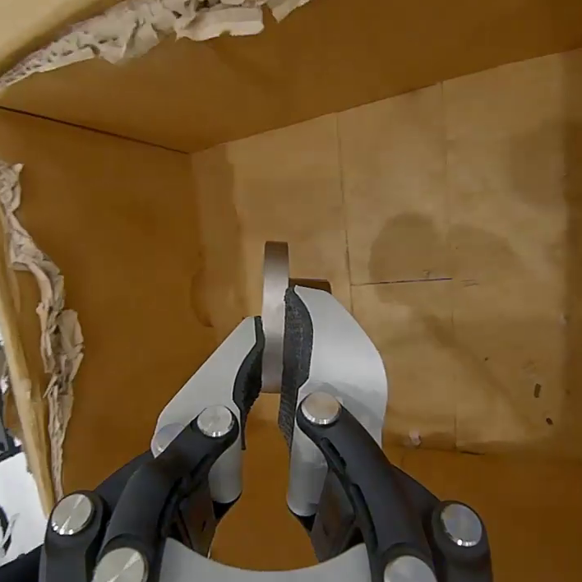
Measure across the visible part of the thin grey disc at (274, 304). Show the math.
Actual size ≈ 4.8 cm
Edge pixels: (271, 392), (277, 242)
Size in pixels = √((277 − 271)² + (392 − 242)²) = 150 px
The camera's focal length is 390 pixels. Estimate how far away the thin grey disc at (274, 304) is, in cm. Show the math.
Depth = focal length × actual size ÷ size in pixels = 390 × 4.8 ÷ 150 = 12.5 cm
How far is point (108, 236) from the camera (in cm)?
23.4
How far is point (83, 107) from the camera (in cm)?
18.9
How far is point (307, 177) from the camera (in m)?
0.261
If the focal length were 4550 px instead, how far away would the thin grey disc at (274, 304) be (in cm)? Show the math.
Depth = focal length × actual size ÷ size in pixels = 4550 × 4.8 ÷ 150 = 145.6 cm
